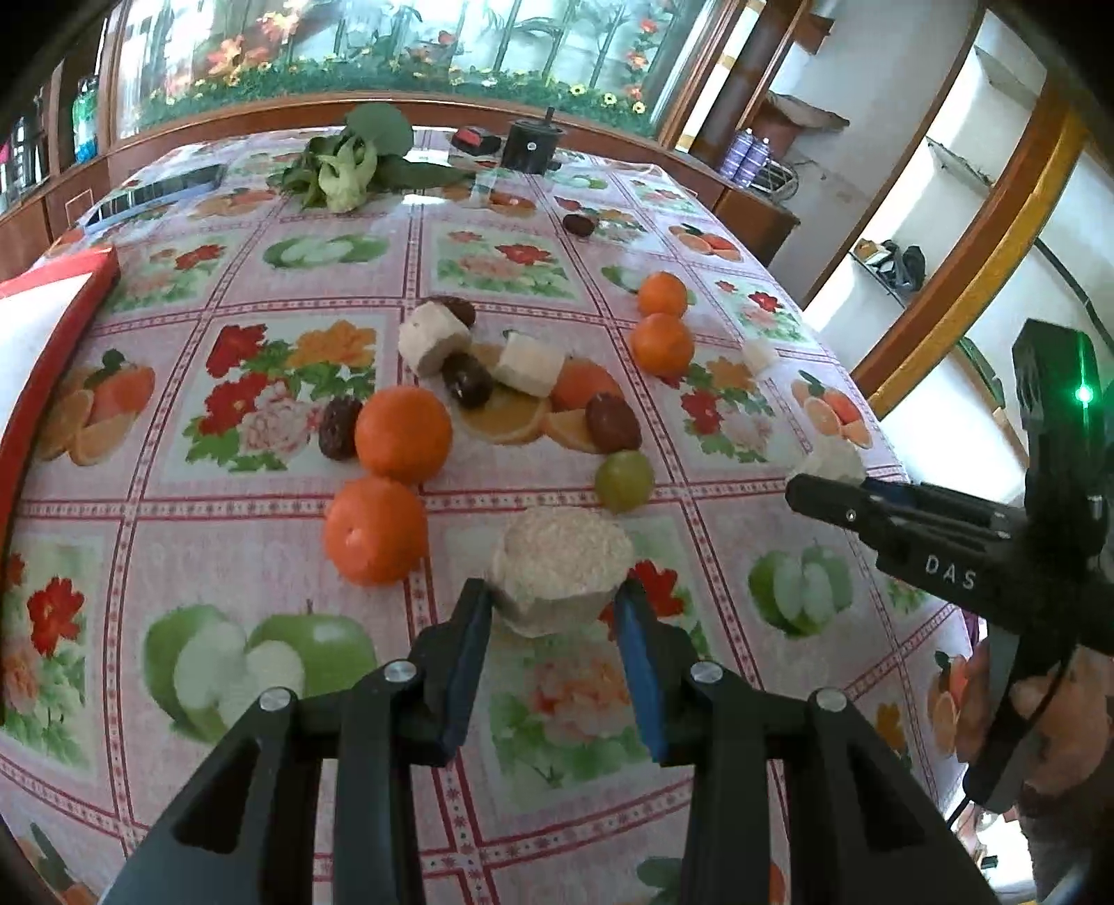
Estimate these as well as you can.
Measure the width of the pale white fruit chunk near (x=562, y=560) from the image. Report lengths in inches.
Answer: Roughly 1.3 inches.
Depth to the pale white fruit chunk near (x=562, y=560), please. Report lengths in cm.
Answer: 10.6 centimeters, roughly.
